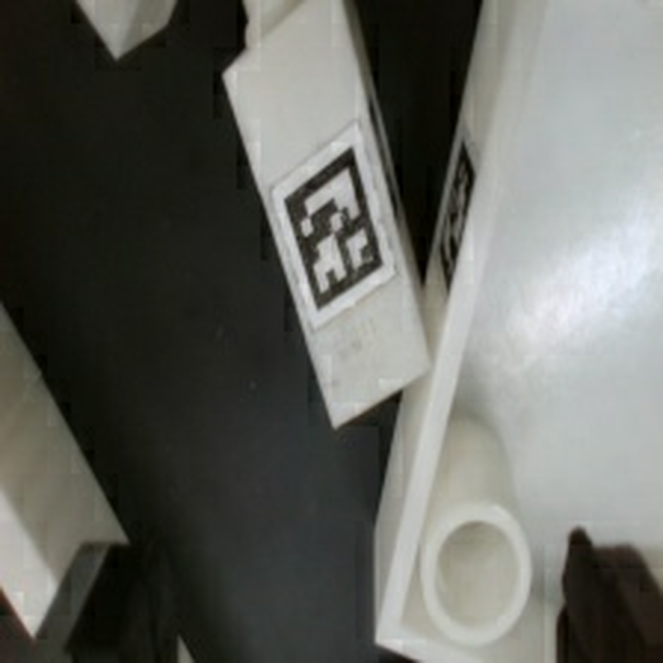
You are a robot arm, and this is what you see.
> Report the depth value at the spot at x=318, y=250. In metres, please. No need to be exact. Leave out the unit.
0.12
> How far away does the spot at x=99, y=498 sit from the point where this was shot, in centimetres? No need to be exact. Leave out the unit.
18
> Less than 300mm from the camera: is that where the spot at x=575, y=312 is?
Yes.
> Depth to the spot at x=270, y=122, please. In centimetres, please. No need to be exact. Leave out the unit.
11
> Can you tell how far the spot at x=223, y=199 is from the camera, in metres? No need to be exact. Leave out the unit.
0.15
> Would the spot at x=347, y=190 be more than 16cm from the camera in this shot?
No.
